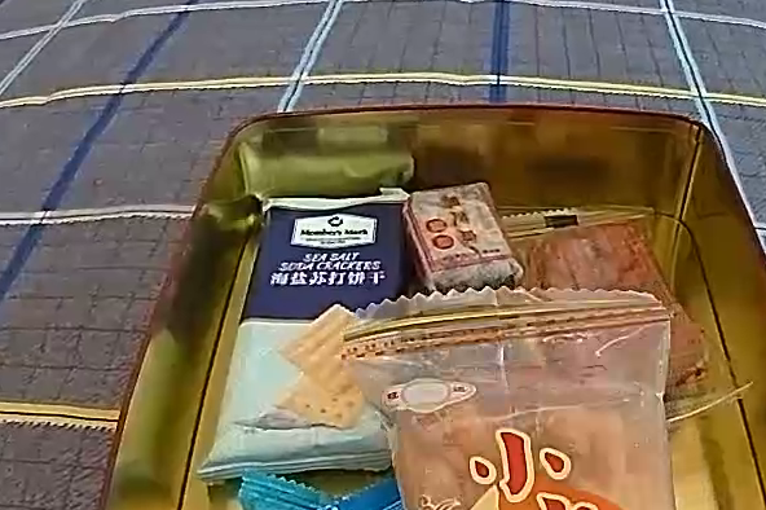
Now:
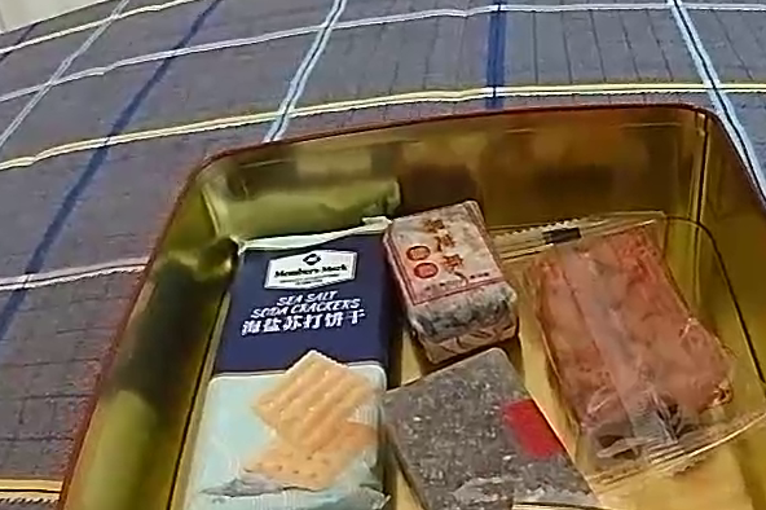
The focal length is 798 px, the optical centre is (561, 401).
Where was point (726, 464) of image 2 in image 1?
[691, 433]
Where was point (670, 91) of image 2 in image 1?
[660, 95]
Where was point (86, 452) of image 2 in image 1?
[135, 384]
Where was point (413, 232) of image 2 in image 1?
[431, 206]
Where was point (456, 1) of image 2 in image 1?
out of view
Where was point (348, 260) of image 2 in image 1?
[369, 226]
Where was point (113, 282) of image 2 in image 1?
[133, 226]
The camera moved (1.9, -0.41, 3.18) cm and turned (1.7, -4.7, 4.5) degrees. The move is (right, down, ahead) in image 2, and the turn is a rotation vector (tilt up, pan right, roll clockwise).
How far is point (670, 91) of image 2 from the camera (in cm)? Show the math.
In image 1: (660, 95)
Lens distortion: too large to triangulate
Depth by eye ≈ 35.5 cm
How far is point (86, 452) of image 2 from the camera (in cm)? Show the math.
In image 1: (135, 384)
Lens distortion: too large to triangulate
Depth by eye ≈ 16.6 cm
